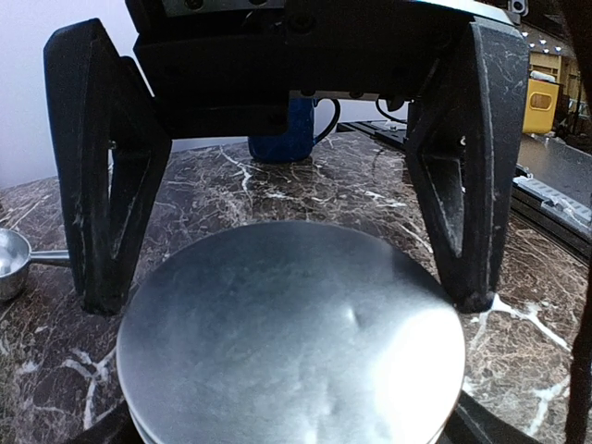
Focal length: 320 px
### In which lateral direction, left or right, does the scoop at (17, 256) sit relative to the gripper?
left

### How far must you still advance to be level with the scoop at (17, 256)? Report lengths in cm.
8.2 cm

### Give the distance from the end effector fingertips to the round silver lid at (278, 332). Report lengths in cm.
4.2 cm

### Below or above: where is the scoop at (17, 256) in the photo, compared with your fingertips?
above

